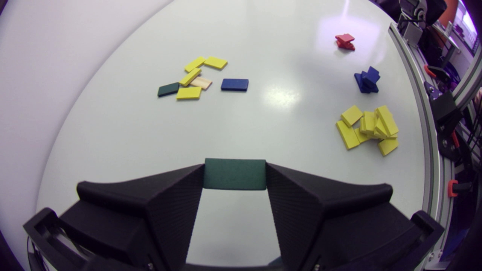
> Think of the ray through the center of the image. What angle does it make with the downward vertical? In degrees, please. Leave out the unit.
27
